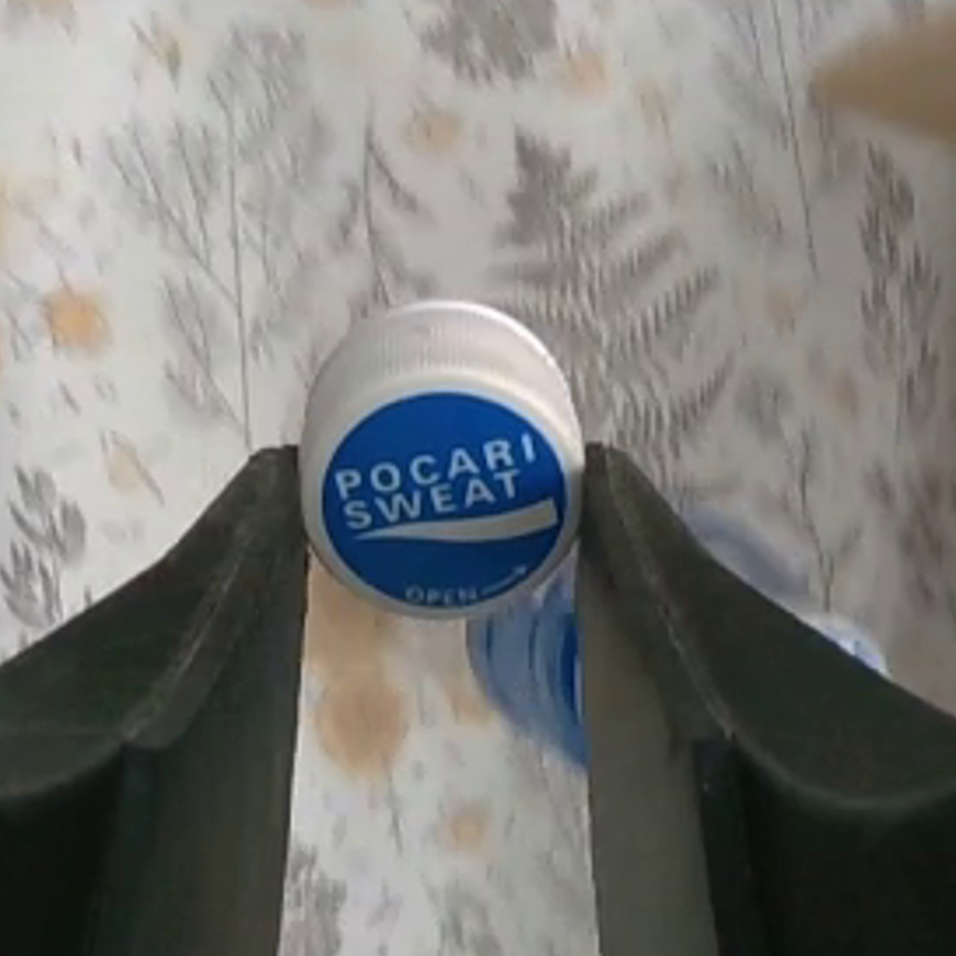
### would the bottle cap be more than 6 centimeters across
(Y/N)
N

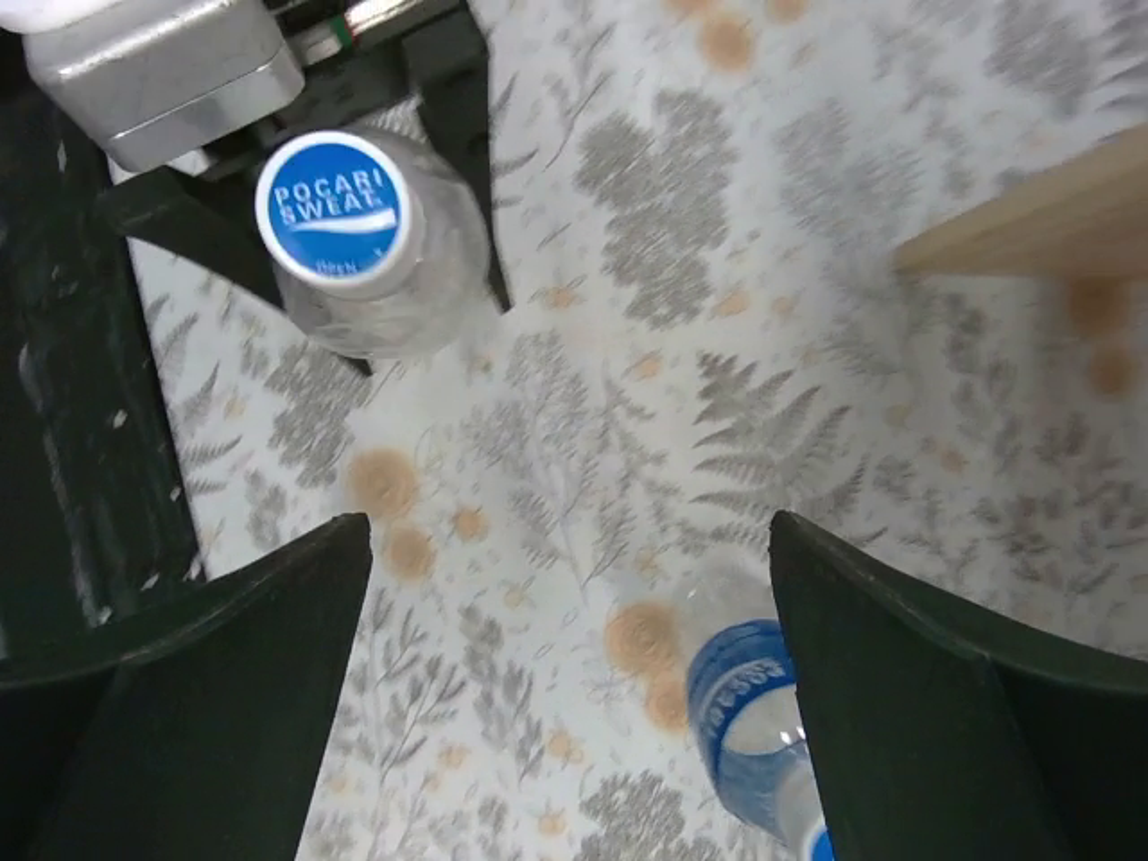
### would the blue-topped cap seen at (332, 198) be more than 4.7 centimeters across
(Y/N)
N

